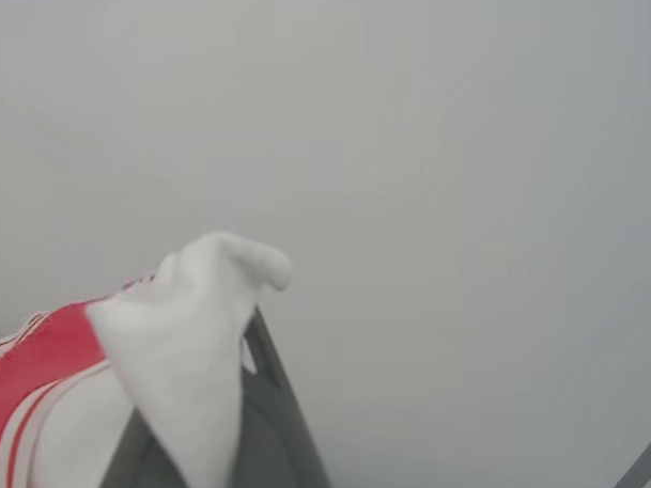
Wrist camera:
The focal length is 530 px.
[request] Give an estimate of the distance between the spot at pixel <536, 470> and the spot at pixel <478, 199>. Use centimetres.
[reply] I'd say 31.8 cm.
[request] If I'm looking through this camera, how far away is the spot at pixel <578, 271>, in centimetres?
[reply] 48.4 cm.
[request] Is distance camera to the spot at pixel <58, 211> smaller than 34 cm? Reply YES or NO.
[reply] NO
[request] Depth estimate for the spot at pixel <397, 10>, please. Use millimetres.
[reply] The spot at pixel <397, 10> sits about 395 mm away.
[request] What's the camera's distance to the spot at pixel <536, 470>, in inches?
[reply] I'd estimate 23.9 in.
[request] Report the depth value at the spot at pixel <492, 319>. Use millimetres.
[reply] Roughly 520 mm from the viewpoint.
